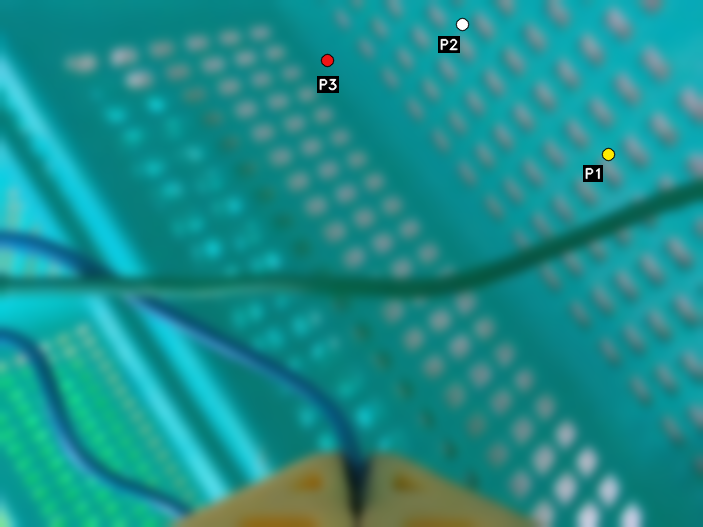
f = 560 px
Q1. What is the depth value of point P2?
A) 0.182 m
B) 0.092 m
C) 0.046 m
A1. A

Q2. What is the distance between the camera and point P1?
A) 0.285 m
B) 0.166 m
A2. B

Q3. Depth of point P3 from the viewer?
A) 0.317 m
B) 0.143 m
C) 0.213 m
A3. C

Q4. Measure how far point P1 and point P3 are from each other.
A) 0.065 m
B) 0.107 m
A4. B

